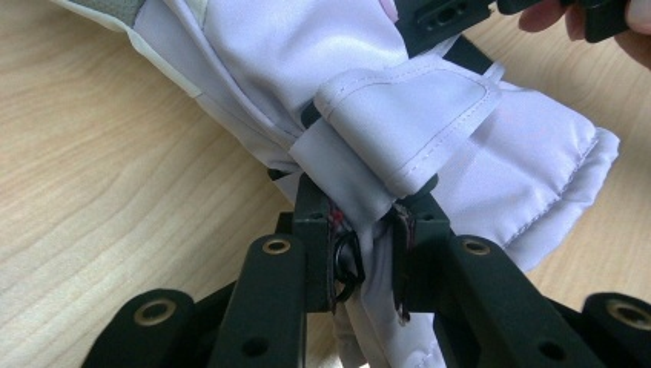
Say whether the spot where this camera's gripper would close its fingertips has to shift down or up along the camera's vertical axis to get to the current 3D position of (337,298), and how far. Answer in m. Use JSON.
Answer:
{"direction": "down", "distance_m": 0.024}

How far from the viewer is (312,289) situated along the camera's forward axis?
0.081 m

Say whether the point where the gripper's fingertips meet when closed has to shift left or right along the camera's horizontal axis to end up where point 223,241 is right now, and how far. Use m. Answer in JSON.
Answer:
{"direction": "left", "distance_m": 0.050}

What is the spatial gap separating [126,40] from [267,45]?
0.351 ft

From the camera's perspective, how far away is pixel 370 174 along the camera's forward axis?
83mm

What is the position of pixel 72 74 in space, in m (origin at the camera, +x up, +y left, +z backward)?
(0.049, 0.111, -0.146)

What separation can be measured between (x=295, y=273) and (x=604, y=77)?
0.901ft

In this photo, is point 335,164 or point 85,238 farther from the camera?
point 85,238

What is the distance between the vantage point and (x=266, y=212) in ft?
0.465

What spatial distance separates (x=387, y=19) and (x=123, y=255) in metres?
0.123

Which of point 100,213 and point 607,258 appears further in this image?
point 607,258

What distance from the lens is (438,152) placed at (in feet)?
0.262

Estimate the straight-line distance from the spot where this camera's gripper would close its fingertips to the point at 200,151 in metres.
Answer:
0.075

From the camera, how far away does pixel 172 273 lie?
0.125 metres

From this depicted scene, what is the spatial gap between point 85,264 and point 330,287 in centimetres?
9.5

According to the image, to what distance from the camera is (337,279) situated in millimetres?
91

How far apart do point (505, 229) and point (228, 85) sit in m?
0.098

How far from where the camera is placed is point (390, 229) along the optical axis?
0.293 ft

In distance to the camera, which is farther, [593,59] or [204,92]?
[593,59]

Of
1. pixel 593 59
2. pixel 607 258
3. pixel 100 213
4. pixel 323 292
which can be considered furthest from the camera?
pixel 593 59

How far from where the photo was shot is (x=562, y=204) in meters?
0.112

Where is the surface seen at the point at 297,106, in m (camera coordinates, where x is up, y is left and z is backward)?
(0.022, 0.008, -0.092)

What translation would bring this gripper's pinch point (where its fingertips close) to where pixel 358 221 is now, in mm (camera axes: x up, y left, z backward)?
(-2, 1, 26)

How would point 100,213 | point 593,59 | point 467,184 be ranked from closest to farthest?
point 467,184 < point 100,213 < point 593,59

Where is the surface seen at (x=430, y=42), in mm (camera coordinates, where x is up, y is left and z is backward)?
(44, -32, -102)

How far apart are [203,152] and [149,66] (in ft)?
0.170

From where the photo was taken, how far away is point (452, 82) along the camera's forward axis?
0.092m
